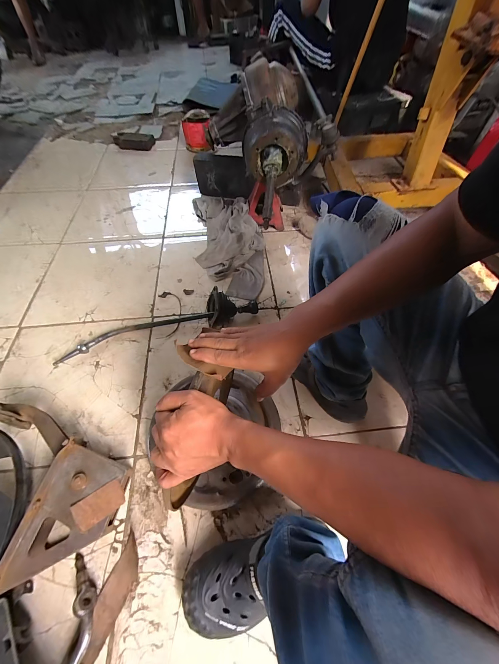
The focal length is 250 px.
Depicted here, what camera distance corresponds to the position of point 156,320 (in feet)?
2.516

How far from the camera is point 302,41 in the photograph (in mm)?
1082

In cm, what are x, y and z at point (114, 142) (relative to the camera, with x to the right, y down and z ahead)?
(-70.4, -99.3, 131.0)

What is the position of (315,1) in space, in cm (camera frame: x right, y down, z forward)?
(23.8, -118.5, 89.7)

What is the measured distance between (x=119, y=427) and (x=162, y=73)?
7.860ft

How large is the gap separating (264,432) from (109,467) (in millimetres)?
420

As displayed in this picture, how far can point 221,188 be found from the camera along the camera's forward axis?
1133 millimetres

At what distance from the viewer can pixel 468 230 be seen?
27.5 centimetres

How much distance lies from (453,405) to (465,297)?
171 mm

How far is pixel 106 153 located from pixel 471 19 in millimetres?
1456

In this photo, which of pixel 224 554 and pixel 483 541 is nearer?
pixel 483 541

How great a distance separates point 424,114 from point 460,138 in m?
0.561

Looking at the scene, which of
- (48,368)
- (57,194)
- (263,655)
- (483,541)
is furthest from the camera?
(57,194)

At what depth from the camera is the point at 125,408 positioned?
0.632 meters

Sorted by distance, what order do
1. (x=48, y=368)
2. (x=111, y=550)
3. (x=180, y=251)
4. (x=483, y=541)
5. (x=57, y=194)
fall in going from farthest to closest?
(x=57, y=194)
(x=180, y=251)
(x=48, y=368)
(x=111, y=550)
(x=483, y=541)

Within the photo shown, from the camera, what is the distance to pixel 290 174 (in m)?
0.746

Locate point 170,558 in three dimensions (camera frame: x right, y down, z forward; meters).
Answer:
(-0.153, 0.436, 0.482)

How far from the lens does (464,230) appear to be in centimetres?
27.5

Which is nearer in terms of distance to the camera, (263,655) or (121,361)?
(263,655)

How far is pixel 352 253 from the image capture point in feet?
1.266

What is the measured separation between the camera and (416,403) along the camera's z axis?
331 millimetres

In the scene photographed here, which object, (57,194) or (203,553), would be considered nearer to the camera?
(203,553)

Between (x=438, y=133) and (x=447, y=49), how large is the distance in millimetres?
174
